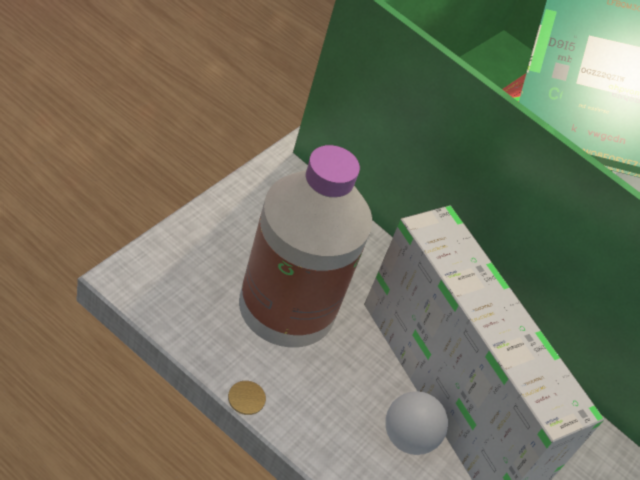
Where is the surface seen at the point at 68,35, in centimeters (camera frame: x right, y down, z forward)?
(-54.3, -44.2, 210.0)

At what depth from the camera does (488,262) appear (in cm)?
61.7

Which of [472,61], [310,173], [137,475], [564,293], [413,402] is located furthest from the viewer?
[137,475]

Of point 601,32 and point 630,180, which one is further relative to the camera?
point 630,180

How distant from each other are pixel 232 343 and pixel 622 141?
0.305 metres

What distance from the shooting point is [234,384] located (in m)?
0.630

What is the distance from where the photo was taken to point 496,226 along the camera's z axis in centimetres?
66.5

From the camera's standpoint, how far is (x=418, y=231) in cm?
62.1

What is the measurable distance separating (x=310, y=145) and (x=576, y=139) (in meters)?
0.203

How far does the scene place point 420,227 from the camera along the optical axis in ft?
2.046

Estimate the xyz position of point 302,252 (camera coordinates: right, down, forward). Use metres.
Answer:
(-0.011, 0.008, 0.585)

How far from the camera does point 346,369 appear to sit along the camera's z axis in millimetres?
659

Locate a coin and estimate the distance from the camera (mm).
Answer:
[246,397], 626 mm

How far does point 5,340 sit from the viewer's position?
1.597 metres

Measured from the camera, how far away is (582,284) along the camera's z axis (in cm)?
63.7

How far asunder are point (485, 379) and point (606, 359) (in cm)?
11.6

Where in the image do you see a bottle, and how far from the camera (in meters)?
(305, 250), 0.584 meters

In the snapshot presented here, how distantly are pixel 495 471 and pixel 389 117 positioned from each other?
252 millimetres

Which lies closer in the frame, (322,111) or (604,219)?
(604,219)
